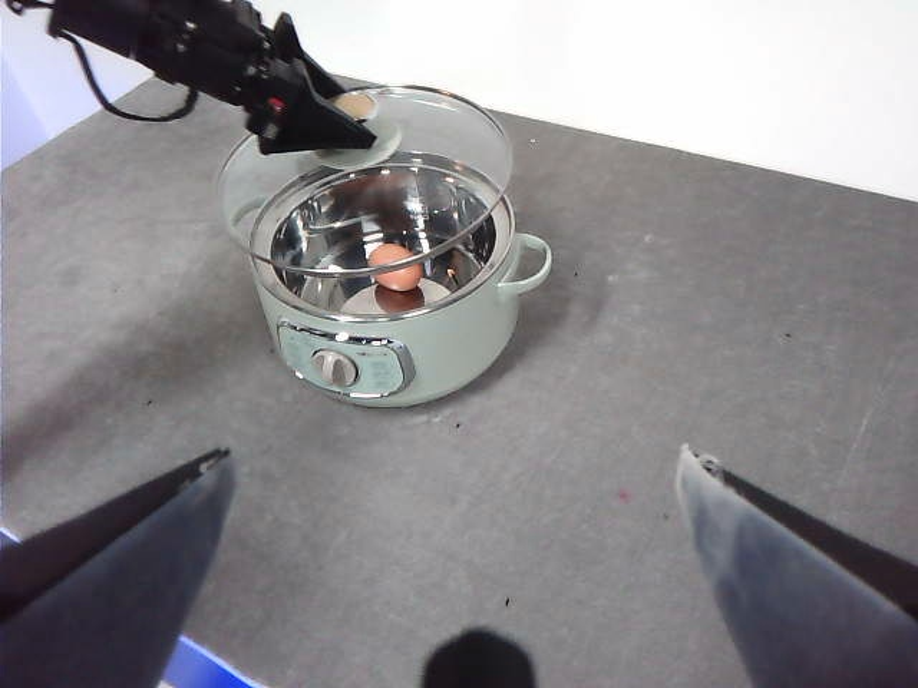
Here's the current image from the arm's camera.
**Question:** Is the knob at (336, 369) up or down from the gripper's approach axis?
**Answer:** To aim directly at the knob at (336, 369), the end effector must shift, in its own frame, down.

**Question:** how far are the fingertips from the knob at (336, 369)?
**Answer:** The Euclidean distance from the gripper fingertips to the knob at (336, 369) is 16.1 in.

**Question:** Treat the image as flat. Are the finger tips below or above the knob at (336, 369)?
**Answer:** In the image, the finger tips are below the knob at (336, 369).

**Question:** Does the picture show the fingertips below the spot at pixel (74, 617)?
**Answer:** No.

